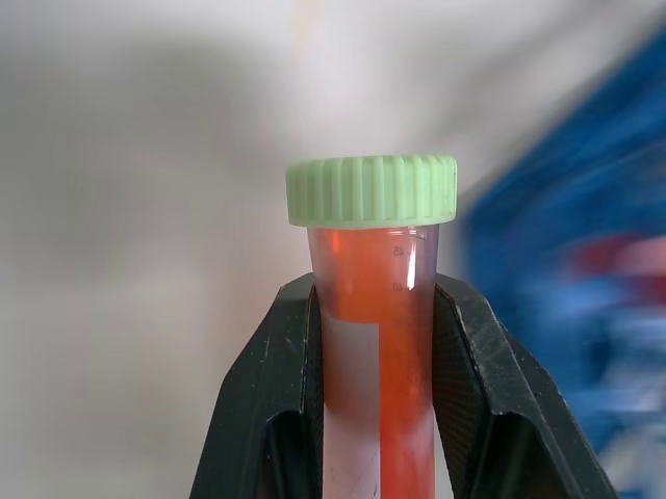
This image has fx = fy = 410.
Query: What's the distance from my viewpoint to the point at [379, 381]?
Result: Maybe 8 cm.
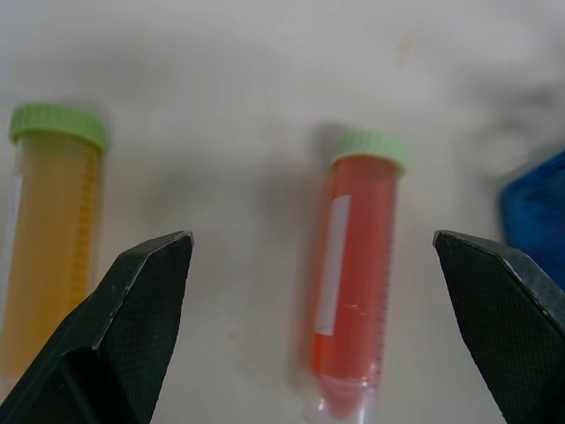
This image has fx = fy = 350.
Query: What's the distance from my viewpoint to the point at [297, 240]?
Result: Maybe 16 cm.
